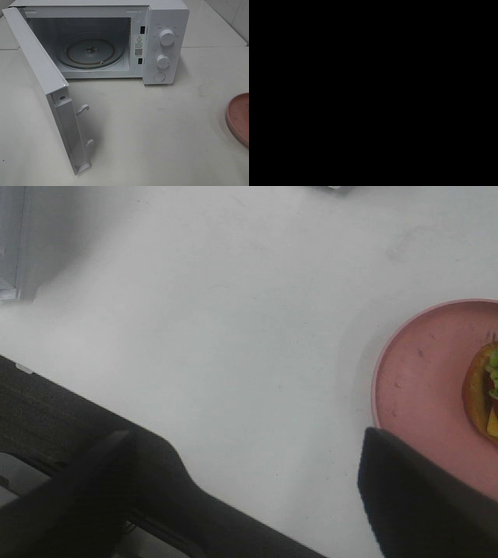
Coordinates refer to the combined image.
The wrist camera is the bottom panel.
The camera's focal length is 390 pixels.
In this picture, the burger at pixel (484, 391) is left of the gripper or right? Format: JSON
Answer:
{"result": "right"}
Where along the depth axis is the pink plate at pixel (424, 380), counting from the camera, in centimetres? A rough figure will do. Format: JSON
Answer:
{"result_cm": 37}
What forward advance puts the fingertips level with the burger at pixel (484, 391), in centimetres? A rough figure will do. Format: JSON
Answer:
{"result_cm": 20}
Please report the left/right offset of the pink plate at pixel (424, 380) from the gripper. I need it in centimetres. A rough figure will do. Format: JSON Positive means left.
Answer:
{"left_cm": -17}
